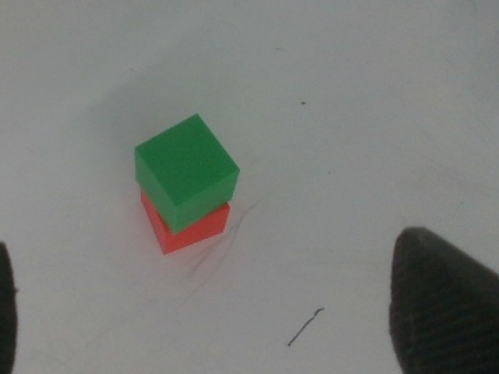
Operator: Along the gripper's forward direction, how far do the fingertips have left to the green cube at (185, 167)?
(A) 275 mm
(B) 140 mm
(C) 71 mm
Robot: (A) 275 mm
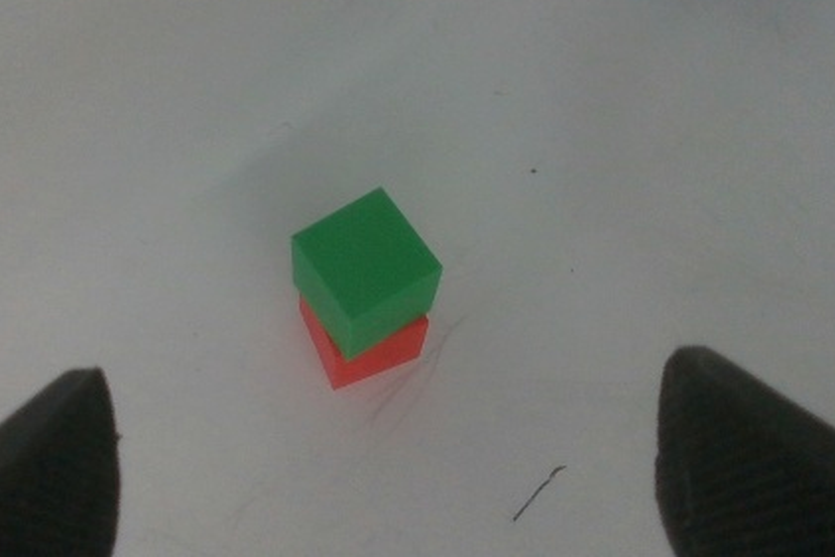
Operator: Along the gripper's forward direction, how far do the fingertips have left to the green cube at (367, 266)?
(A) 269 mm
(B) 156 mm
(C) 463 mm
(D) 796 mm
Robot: (A) 269 mm
